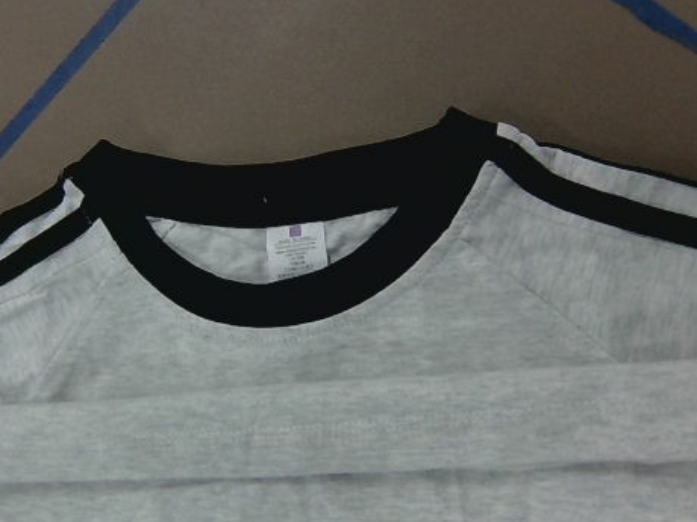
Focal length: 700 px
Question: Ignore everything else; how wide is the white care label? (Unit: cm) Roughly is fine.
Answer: 3

